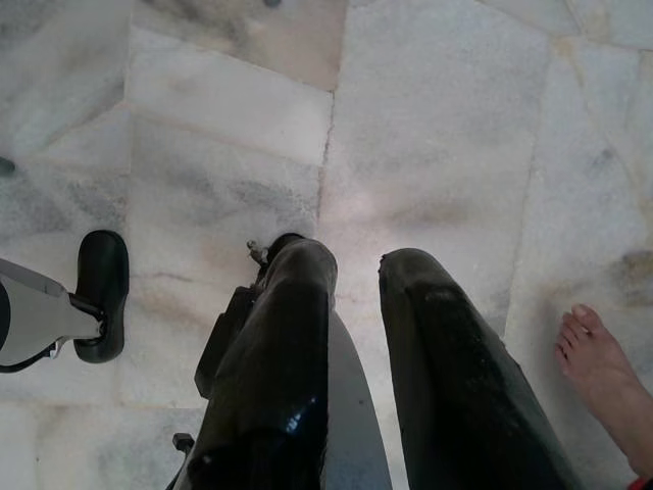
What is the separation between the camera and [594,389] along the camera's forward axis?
567 millimetres

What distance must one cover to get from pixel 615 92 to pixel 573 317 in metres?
0.374

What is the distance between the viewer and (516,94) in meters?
0.649

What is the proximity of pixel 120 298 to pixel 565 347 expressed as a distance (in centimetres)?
66.6

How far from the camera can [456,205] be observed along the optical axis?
654 millimetres

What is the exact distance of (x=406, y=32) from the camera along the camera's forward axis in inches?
25.05

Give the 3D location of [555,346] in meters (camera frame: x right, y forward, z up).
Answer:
(0.357, 0.613, -0.166)

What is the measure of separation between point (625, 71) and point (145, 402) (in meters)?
0.934

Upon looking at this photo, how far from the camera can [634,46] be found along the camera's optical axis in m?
0.654

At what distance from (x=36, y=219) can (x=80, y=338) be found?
0.205 m

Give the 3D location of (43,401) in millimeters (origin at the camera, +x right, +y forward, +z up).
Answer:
(-432, 640, -258)

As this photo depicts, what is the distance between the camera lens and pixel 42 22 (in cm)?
61.0

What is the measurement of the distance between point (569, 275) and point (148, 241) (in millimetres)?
683

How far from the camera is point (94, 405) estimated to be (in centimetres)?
64.3

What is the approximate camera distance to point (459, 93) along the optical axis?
64.4 centimetres

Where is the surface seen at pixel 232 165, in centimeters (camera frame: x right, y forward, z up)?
(-13.6, 63.2, 10.9)

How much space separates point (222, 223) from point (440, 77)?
0.410 m

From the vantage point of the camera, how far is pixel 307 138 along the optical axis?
0.636 metres
